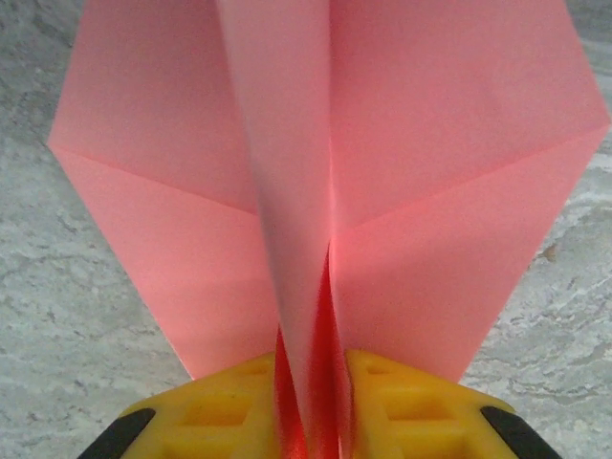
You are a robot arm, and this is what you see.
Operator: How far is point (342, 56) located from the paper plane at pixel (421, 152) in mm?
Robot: 26 mm
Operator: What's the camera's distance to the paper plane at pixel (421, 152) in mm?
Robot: 78 mm
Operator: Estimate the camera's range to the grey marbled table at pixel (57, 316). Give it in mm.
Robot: 88 mm
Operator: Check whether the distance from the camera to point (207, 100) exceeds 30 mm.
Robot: yep
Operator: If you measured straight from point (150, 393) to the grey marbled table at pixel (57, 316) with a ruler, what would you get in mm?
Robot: 29 mm
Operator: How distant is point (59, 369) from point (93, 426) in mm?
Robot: 17 mm
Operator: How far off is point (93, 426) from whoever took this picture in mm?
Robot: 93 mm
